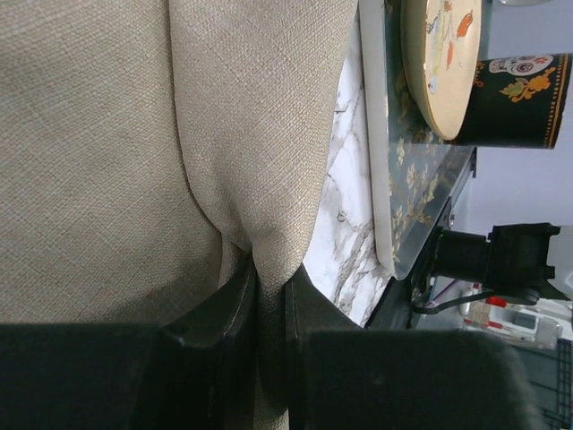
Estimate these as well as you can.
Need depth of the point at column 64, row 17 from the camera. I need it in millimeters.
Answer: 87 mm
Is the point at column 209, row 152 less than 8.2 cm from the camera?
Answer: no
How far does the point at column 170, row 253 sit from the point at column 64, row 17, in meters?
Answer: 0.075 m
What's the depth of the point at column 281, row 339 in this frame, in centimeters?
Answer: 11.4 cm
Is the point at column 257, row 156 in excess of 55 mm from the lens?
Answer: yes
